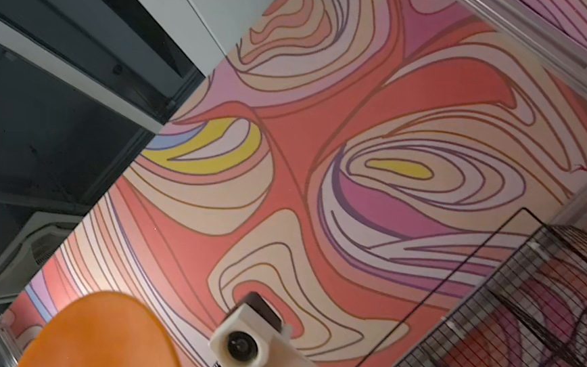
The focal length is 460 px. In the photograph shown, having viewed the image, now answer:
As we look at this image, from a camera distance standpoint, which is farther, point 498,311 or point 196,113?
point 196,113

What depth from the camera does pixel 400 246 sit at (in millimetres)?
782

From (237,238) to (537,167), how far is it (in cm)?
47.1

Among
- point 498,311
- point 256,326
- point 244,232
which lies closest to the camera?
point 256,326

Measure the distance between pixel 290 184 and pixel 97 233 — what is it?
1.261ft

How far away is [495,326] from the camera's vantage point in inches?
29.06

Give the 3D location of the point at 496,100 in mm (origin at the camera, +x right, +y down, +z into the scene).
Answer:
(301, -120, 797)

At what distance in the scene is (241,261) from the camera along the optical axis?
2.635ft

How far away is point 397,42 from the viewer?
82.3 centimetres

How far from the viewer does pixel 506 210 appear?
2.541 feet

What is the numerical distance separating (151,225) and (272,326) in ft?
1.96

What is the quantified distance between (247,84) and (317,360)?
18.37 inches

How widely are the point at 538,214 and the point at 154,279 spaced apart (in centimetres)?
62.5

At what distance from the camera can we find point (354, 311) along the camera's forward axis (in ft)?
2.55

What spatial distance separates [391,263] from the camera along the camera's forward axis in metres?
0.78

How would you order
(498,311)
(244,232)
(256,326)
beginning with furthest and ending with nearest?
(244,232) > (498,311) > (256,326)

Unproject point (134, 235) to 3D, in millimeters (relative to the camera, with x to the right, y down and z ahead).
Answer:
(-309, 94, 827)

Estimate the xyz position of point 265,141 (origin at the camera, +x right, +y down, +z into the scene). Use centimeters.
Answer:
(-5.8, -6.9, 82.6)

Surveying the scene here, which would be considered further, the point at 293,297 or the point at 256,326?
the point at 293,297

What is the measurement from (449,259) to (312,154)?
26.2 centimetres

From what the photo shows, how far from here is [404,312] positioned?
30.29 inches

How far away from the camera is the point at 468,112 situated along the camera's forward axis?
0.80m

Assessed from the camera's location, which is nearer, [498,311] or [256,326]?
[256,326]
